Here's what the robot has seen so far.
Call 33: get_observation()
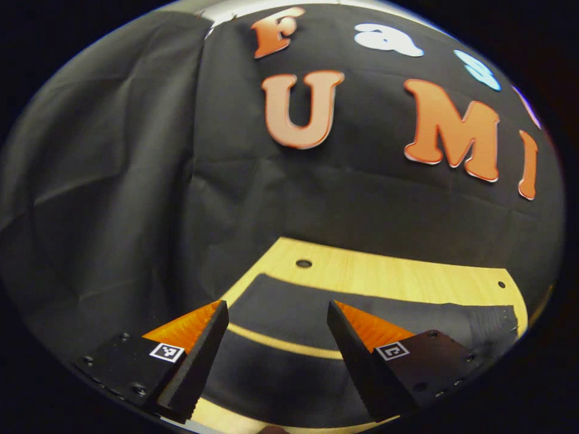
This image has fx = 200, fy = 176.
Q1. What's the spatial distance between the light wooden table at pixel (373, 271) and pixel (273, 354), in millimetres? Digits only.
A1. 399

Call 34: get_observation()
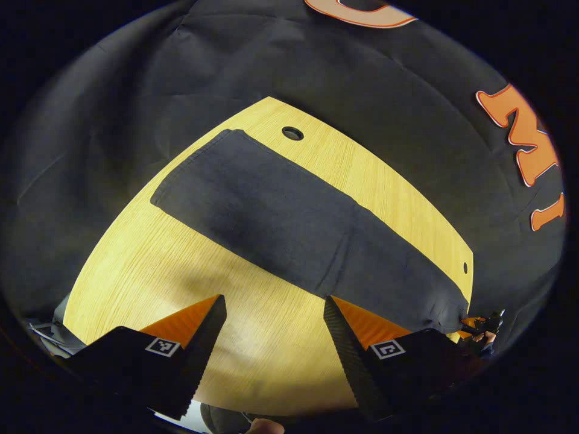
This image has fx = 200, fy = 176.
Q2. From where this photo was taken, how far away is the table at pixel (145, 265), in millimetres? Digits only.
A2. 194

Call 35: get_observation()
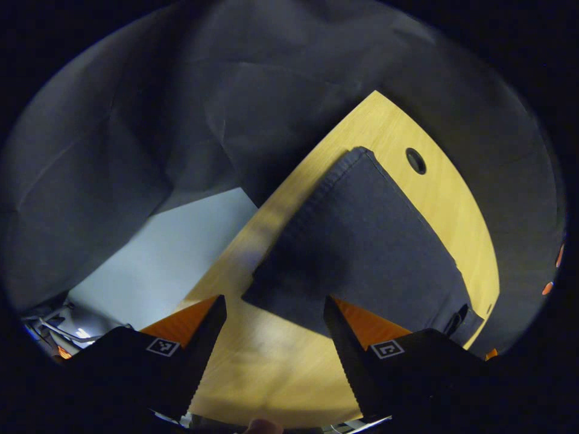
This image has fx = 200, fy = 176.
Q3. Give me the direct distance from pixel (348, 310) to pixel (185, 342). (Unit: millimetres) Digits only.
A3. 106

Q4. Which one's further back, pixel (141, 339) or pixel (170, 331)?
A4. pixel (170, 331)

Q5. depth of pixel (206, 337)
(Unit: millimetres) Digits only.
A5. 88

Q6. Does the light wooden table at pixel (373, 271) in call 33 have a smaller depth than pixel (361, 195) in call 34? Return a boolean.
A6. false

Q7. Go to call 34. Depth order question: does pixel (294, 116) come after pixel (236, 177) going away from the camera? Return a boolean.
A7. true

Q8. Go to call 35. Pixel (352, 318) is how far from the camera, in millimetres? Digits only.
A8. 105

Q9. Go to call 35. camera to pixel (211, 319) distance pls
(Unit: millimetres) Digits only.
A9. 104

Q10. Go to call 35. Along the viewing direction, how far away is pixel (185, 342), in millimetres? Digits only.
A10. 66

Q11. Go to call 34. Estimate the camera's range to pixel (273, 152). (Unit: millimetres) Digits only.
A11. 358

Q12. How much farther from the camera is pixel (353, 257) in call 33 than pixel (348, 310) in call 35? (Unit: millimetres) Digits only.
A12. 491

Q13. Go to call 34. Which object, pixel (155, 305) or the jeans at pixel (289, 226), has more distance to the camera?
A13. jeans at pixel (289, 226)

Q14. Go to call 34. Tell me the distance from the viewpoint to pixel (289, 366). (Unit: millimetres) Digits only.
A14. 202

